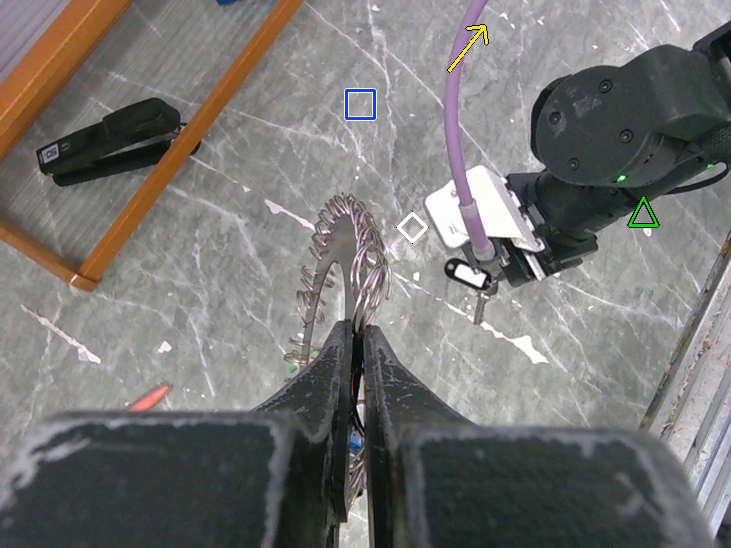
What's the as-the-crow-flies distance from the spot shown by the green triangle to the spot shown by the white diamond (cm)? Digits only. 24.1
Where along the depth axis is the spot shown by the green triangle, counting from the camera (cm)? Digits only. 46.1
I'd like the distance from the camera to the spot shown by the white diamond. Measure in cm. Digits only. 46.1
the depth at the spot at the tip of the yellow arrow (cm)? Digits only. 50.4
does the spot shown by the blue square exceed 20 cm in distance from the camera yep
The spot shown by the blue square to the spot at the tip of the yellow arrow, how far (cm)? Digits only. 17.1
